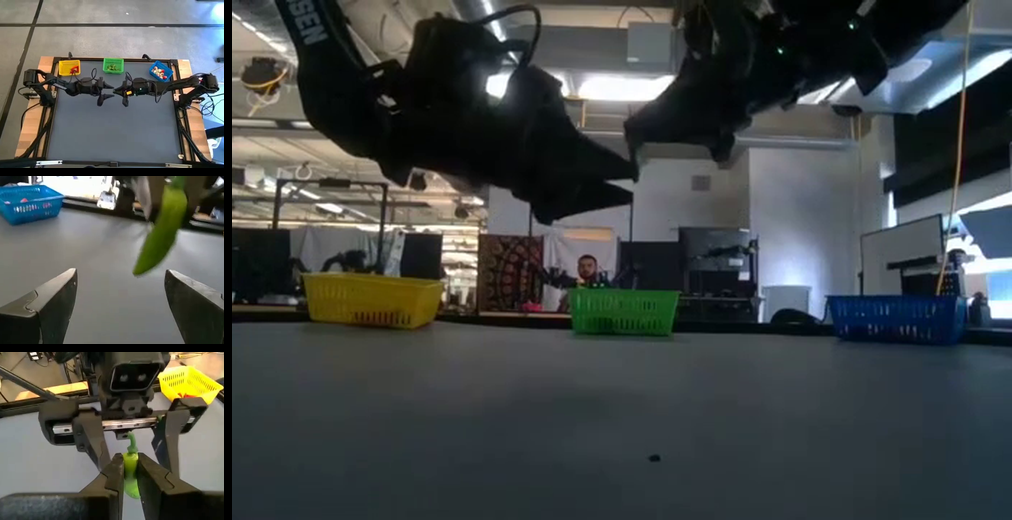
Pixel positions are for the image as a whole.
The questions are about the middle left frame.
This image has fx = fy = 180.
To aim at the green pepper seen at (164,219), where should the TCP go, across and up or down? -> Move 18 millimetres to the right and 39 millimetres up.
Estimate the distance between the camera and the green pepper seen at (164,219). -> Depth: 81 millimetres.
